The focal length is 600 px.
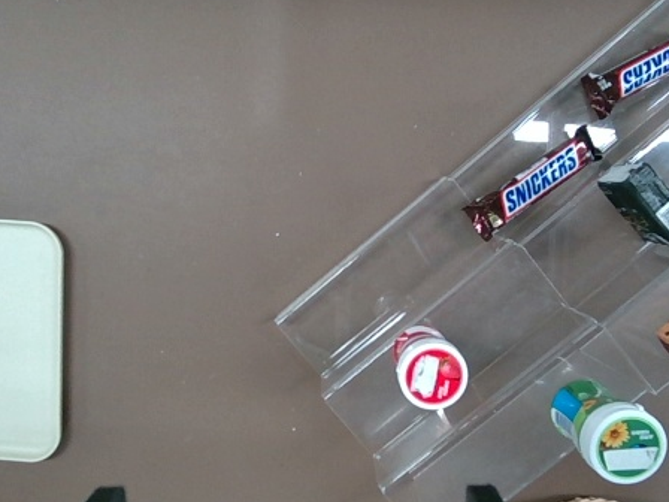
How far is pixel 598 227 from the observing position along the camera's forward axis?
58.3 cm

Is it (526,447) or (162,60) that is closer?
(526,447)

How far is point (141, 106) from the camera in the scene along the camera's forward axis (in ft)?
1.952

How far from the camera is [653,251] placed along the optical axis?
1.887 feet

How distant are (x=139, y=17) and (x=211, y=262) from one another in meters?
0.245

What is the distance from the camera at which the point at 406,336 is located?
46.5 cm

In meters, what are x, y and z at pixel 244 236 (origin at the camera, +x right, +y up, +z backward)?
(-0.091, 0.014, -0.598)

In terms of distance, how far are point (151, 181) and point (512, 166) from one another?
35.8 cm

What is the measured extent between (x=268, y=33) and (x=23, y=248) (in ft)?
1.069

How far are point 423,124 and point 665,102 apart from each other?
225 mm

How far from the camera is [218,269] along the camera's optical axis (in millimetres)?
601

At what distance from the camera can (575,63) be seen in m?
0.580

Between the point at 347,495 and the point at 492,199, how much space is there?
0.338 m

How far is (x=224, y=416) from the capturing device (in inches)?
23.98

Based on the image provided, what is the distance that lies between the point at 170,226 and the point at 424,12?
323mm

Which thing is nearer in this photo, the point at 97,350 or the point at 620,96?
the point at 620,96

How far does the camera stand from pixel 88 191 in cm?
60.2

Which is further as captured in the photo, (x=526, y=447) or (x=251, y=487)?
(x=251, y=487)

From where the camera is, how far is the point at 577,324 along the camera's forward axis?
0.557m

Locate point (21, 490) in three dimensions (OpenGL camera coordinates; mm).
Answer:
(-335, -257, -625)

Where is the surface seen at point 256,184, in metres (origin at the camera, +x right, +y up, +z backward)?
(-0.078, 0.066, -0.595)
